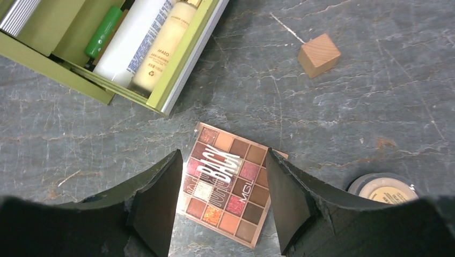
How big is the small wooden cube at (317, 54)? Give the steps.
Actual size ≈ 3.7 cm
Edges: (309, 41), (327, 70)
Size in the image = √((327 − 309)² + (70 − 41)²) = 34 px
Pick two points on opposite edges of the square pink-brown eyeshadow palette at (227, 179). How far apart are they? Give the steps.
Actual size ≈ 10.2 cm
Edges: (210, 228), (243, 138)
Size in the image = √((243 − 210)² + (228 − 138)²) = 96 px
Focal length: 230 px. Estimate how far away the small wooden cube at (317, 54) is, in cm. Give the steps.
Depth = focal length × actual size ÷ size in the image = 230 × 3.7 ÷ 34 = 25.0 cm
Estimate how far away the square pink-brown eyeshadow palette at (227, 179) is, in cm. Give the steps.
Depth = focal length × actual size ÷ size in the image = 230 × 10.2 ÷ 96 = 24.4 cm
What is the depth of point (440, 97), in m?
0.241
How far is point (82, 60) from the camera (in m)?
0.279
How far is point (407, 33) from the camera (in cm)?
26.1
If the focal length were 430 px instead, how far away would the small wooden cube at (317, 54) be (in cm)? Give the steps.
Depth = focal length × actual size ÷ size in the image = 430 × 3.7 ÷ 34 = 46.8 cm
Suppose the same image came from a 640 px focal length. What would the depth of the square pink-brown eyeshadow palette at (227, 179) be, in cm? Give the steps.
Depth = focal length × actual size ÷ size in the image = 640 × 10.2 ÷ 96 = 68.0 cm
